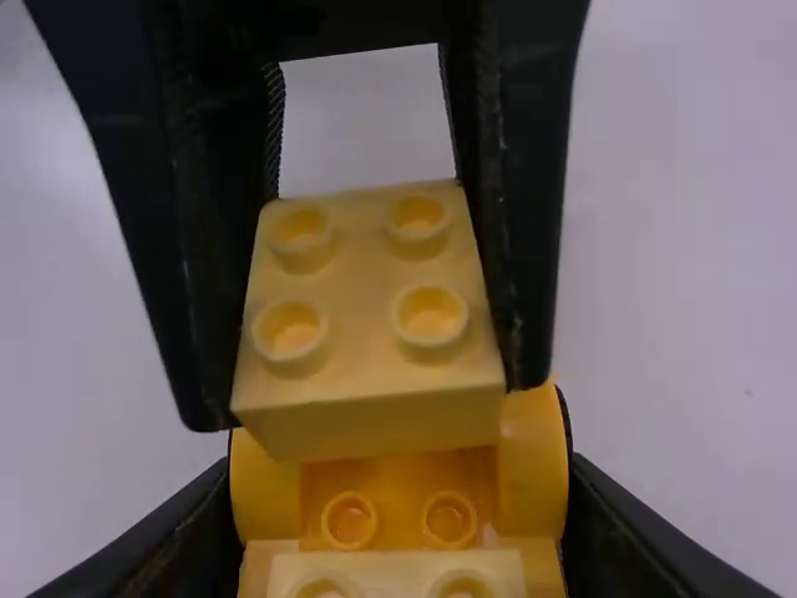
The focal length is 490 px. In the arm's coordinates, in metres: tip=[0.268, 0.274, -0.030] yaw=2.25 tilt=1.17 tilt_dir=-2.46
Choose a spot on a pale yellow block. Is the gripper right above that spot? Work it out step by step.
Pale yellow block: pixel (367, 317)
Going straight down, the gripper lands at: (403, 483)
Offset right in the picture ~ -0.003 m
Offset up in the picture ~ 0.005 m
Picture right, in the arm's axes = (cos(yaw), sin(yaw)) = (cos(2.25), sin(2.25)) = (-0.628, 0.778)
Picture up, in the arm's axes = (-sin(yaw), cos(yaw)) = (-0.778, -0.628)
Move = offset right * picture right + offset up * picture up = -0.003 * (-0.628, 0.778) + 0.005 * (-0.778, -0.628) = (-0.002, -0.005) m
Goal = tip + move = (0.268, 0.274) + (-0.002, -0.005) = (0.266, 0.269) m
Distance to move = sqrt((-0.002)**2 + (-0.005)**2) = 0.005 m
Lined up (within 0.02 m)? 0.005 < 0.02, so yes
